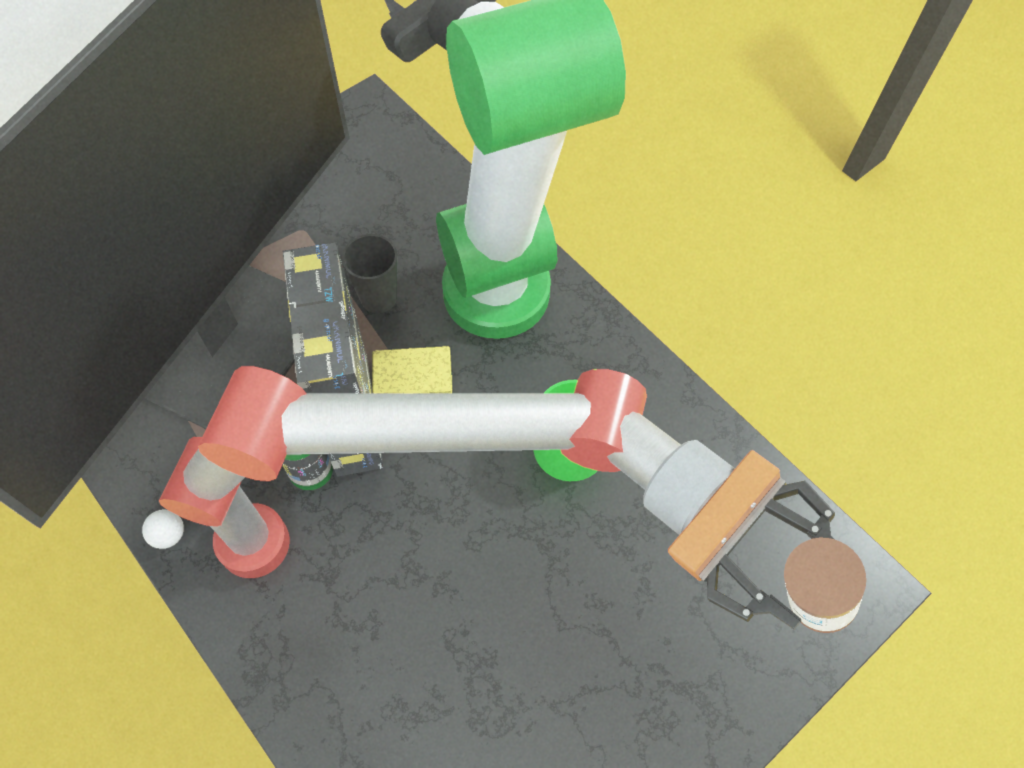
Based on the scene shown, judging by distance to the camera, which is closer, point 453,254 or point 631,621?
point 631,621

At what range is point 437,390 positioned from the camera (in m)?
1.070

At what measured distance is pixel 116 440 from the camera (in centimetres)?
106.2

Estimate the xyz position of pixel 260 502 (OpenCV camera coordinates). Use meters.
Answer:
(-0.291, 0.137, 1.027)

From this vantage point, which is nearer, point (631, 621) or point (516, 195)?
point (516, 195)

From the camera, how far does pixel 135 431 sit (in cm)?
106.7

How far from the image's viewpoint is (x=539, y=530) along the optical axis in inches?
39.97

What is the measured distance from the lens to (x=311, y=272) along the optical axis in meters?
0.893

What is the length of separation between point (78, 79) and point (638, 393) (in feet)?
1.710

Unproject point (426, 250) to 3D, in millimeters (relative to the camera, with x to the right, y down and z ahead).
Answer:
(-115, -180, 1197)

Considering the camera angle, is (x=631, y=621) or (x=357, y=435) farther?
(x=631, y=621)

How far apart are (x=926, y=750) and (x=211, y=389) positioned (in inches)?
60.93

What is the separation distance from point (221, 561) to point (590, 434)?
48.5 cm

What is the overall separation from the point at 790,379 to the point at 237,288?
1440 mm

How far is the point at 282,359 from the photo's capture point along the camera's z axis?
3.621 ft

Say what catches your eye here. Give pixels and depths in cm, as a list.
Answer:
- box [327,336]: 85.8 cm
- sponge [412,370]: 108.1 cm

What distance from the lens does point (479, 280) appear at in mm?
1027

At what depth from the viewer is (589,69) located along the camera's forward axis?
68.7cm
